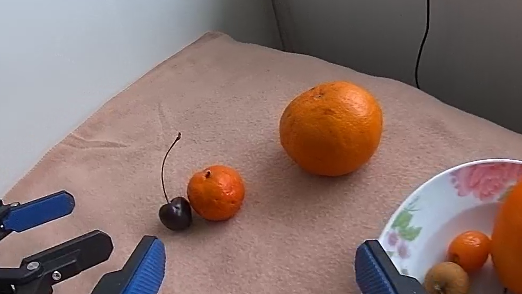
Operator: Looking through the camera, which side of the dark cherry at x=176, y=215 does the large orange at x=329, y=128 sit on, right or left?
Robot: Right
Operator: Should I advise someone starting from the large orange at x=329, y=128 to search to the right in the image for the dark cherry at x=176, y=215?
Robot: No
